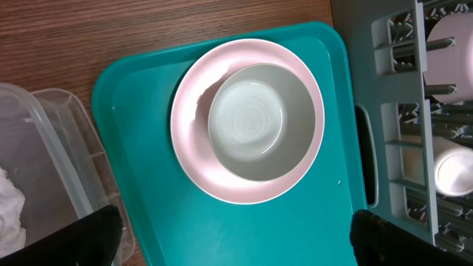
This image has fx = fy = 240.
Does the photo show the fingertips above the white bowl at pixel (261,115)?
No.
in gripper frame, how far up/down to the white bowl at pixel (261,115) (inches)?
You'd move 1.5 in down.
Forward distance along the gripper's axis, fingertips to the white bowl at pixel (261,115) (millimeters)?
Still 203 mm.
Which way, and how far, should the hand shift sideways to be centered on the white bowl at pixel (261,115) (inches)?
1.2 in right, roughly.
